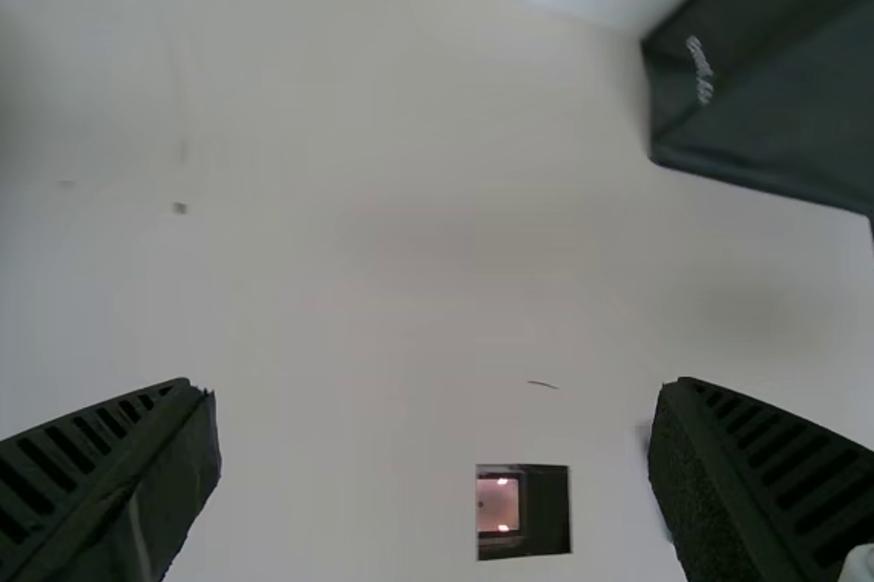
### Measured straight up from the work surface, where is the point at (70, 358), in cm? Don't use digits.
Zero centimetres

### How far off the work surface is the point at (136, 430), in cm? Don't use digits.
Twenty-six centimetres

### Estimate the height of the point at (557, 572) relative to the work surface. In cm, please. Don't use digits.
Zero centimetres

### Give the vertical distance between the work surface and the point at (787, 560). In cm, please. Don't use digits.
Thirty-one centimetres

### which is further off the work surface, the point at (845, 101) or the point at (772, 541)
The point at (772, 541)

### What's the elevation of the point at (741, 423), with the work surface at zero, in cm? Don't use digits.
Thirty centimetres

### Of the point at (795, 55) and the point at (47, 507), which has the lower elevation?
The point at (795, 55)

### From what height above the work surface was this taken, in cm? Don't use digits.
Thirty-seven centimetres

